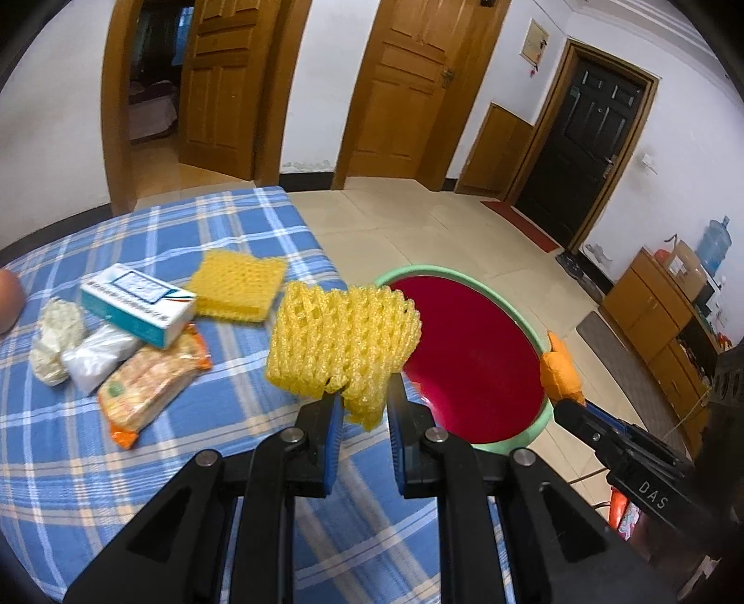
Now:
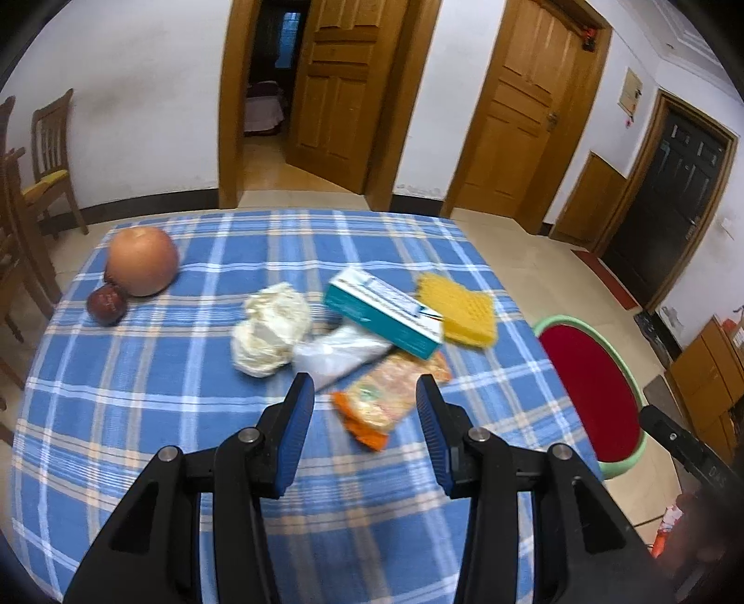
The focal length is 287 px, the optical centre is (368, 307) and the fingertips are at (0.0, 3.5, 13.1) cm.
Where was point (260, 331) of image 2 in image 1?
[38, 344]
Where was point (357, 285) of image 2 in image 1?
[103, 284]
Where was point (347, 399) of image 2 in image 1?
[102, 399]
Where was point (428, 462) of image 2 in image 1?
[181, 461]
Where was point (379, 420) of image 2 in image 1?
[121, 416]
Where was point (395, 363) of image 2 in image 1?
[143, 355]
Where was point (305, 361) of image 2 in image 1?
[69, 366]
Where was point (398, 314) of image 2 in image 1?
[131, 305]
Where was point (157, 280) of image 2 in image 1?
[8, 316]
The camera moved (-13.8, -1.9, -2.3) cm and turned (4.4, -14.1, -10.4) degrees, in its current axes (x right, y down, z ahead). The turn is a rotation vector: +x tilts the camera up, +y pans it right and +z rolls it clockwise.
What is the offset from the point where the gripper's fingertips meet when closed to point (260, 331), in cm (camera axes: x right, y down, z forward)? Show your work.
Match in image 1: (38, 344)
Lens distortion: too large to triangulate
Depth ≈ 16.7 cm
Right of the camera ≈ -6.6 cm
Down from the camera ≈ 1.5 cm
Offset = (right, down, depth) - fingertips = (-6.6, 1.5, 16.7) - (0.0, 3.5, 13.1) = (-6.6, -2.0, 3.6) cm
Would the fingertips close on that exact spot? no
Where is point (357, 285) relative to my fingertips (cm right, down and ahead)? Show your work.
Match in image 1: (103, 284)
Lens distortion: too large to triangulate
Depth ≈ 20.6 cm
Right of the camera = (x - centre x) · depth / focal length = (357 - 368) · 20.6 / 287 = -0.8 cm
Down from the camera = (y - centre y) · depth / focal length = (285 - 307) · 20.6 / 287 = -1.6 cm
Offset = (right, down, depth) - fingertips = (-0.8, -1.6, 20.6) - (0.0, 3.5, 13.1) = (-0.8, -5.1, 7.5) cm
Would the fingertips close on that exact spot? no
